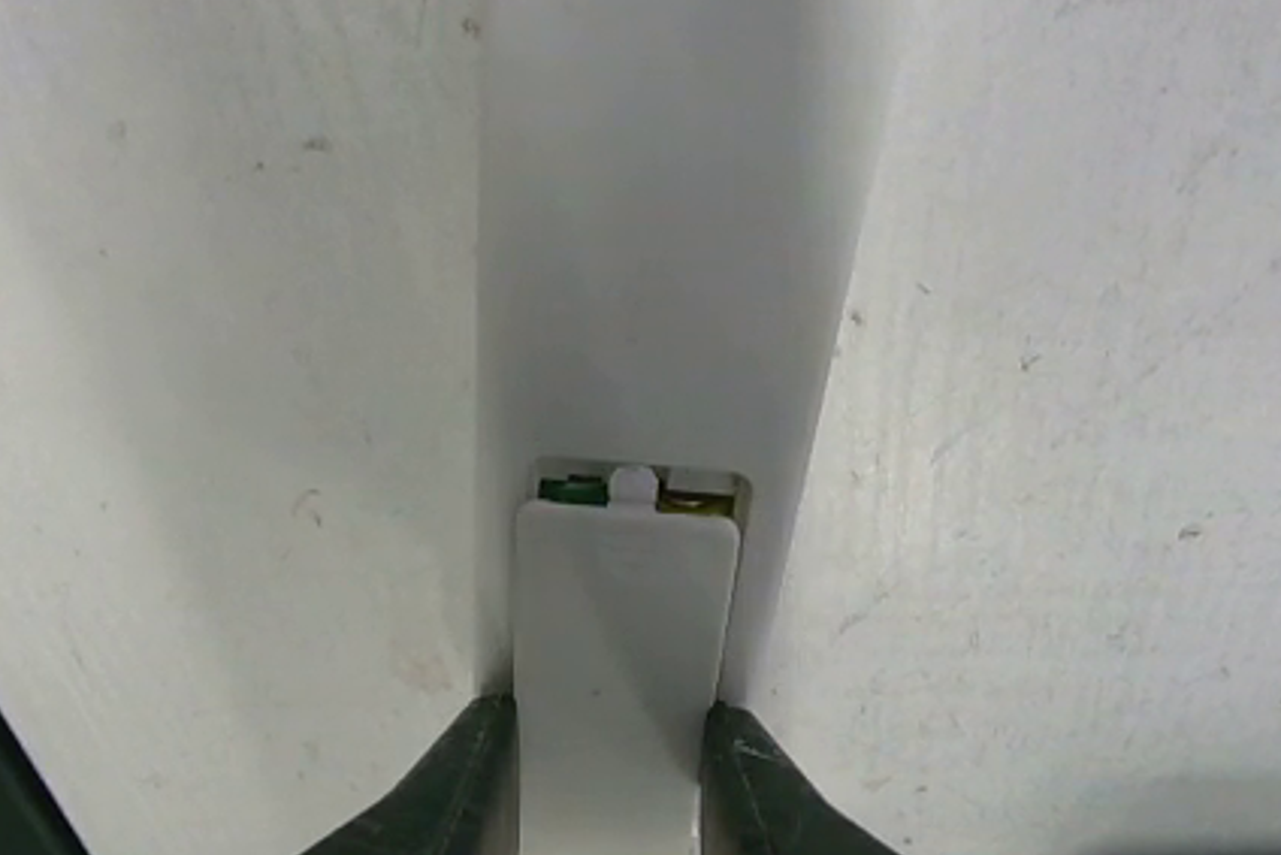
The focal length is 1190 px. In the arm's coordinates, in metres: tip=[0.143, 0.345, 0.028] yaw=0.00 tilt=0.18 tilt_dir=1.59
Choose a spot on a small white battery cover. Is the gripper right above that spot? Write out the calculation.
Small white battery cover: at (620, 593)
Where the gripper would land: (607, 731)
Gap right in the image ≈ 0.001 m
Gap up in the image ≈ 0.023 m
Image right, in the arm's axes = (cos(yaw), sin(yaw)) = (cos(0.00), sin(0.00)) = (1.000, 0.000)
Image up, in the arm's axes = (-sin(yaw), cos(yaw)) = (0.000, 1.000)
Move = gap right × image right + gap up × image up = 0.001 × (1.000, 0.000) + 0.023 × (0.000, 1.000) = (0.001, 0.023) m
Target = tip + move = (0.143, 0.345) + (0.001, 0.023) = (0.144, 0.368) m
Length of the move = √(0.001² + 0.023²) = 0.023 m
Lined up (within 0.02 m)? 0.023 ≥ 0.02, so no
